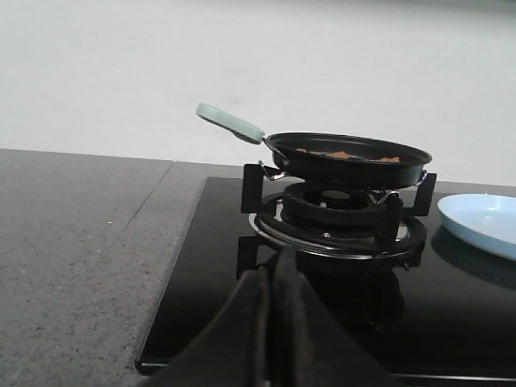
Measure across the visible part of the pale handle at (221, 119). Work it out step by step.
True size ≈ 6.3 cm
Edge pixels: (198, 107), (262, 140)
Size in the image = sqrt((262 - 198)^2 + (140 - 107)^2) = 72 px
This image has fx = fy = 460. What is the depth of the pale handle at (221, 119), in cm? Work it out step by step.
Depth = focal length * true size / size in the image = 460 * 6.3 / 72 = 40.2 cm
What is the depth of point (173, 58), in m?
0.689
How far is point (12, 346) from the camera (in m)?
0.265
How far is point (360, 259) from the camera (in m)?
0.403
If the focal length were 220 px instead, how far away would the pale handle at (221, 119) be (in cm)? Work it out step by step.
Depth = focal length * true size / size in the image = 220 * 6.3 / 72 = 19.2 cm
